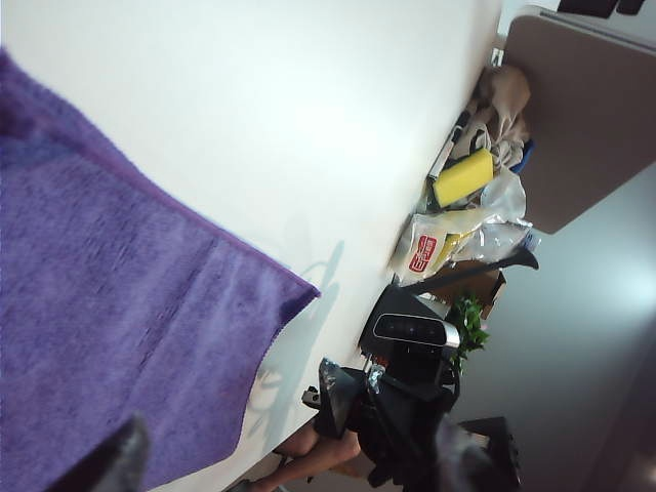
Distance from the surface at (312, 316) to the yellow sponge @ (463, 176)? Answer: 16.7in
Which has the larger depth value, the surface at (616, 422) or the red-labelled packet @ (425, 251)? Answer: the surface at (616, 422)
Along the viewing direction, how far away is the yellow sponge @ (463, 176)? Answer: 31.0in
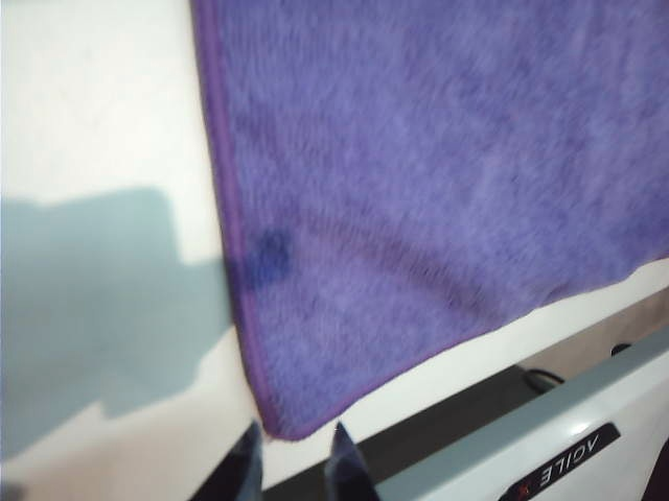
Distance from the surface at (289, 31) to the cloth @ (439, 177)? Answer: 2.9in
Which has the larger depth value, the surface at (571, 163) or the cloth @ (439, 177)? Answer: the surface at (571, 163)
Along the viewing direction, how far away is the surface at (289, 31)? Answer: 4.5in
